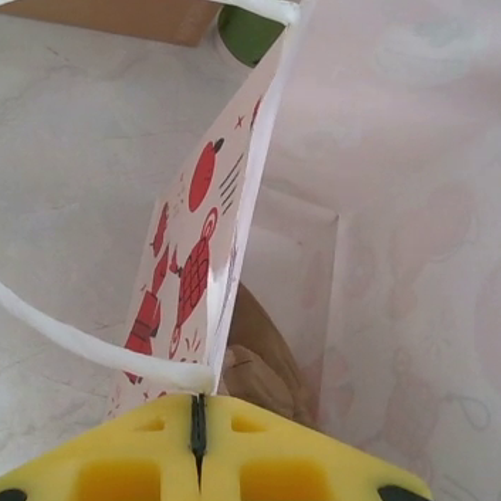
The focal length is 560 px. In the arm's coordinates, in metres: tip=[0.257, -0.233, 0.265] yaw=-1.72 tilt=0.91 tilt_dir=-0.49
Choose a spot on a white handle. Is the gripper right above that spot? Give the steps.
White handle: at (182, 375)
Going straight down, the gripper lands at: (19, 440)
Gap right in the image ≈ 0.001 m
Gap up in the image ≈ 0.009 m
Image right, in the arm's axes = (cos(yaw), sin(yaw)) = (cos(-1.72), sin(-1.72)) = (-0.149, -0.989)
Image up, in the arm's axes = (-sin(yaw), cos(yaw)) = (0.989, -0.149)
Move = gap right · image right + gap up · image up = 0.001 · (-0.149, -0.989) + 0.009 · (0.989, -0.149) = (0.009, -0.002) m
Goal = tip + move = (0.257, -0.233) + (0.009, -0.002) = (0.266, -0.235) m
Length of the move = √(0.009² + (-0.002)²) = 0.009 m
Lined up (within 0.02 m)? 0.009 < 0.02, so yes
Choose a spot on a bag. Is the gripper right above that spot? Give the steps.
Bag: at (444, 237)
Going straight down, the gripper lands at: (19, 440)
Gap right in the image ≈ 0.171 m
Gap up in the image ≈ 0.088 m
Image right, in the arm's axes = (cos(yaw), sin(yaw)) = (cos(-1.72), sin(-1.72)) = (-0.149, -0.989)
Image up, in the arm's axes = (-sin(yaw), cos(yaw)) = (0.989, -0.149)
Move = gap right · image right + gap up · image up = 0.171 · (-0.149, -0.989) + 0.088 · (0.989, -0.149) = (0.062, -0.182) m
Goal = tip + move = (0.257, -0.233) + (0.062, -0.182) = (0.319, -0.415) m
Length of the move = √(0.062² + (-0.182)²) = 0.192 m
Lined up (within 0.02 m)? 0.192 ≥ 0.02, so no
